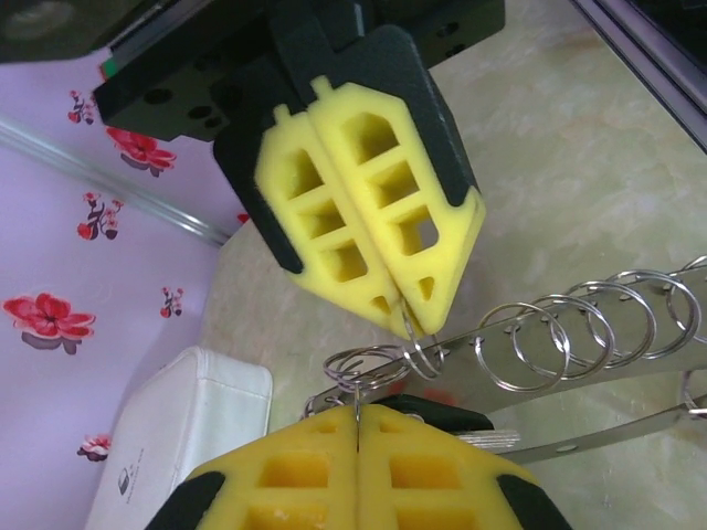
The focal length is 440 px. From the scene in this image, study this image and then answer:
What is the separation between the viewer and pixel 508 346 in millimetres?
110

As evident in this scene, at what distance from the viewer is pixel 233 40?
9.5cm

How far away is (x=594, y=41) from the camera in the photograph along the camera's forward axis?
1.126 feet

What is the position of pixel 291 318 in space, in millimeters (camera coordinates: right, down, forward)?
(-77, 66, 534)

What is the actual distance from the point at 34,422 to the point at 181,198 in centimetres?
45.3

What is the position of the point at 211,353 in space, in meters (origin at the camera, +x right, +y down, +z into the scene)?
(-0.154, 0.097, 0.470)

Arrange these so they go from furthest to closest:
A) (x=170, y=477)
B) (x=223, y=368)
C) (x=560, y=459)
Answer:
(x=223, y=368) → (x=170, y=477) → (x=560, y=459)

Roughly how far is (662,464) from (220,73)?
0.24 metres

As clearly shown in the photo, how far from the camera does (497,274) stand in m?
0.32

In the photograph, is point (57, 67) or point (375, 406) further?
point (57, 67)

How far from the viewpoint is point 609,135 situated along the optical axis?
296mm

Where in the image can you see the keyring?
(370, 364)

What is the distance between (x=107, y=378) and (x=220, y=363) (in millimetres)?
306

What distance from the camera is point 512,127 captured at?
37.6 cm

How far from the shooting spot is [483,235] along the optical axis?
0.35 m

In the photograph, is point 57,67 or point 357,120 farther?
point 57,67

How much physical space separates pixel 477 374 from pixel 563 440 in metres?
0.16

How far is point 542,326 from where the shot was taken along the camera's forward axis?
10.7 centimetres
